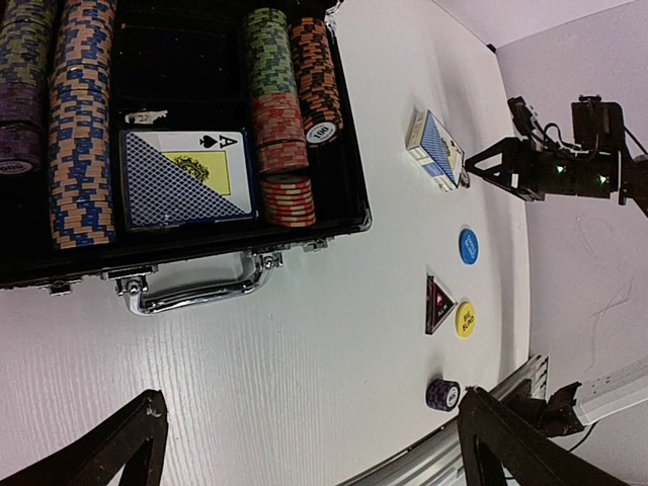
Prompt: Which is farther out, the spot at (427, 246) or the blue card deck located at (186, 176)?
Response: spot at (427, 246)

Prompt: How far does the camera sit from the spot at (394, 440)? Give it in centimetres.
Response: 34.6

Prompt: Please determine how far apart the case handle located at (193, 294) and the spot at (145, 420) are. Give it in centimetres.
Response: 15.4

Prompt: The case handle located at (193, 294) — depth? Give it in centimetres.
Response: 22.9

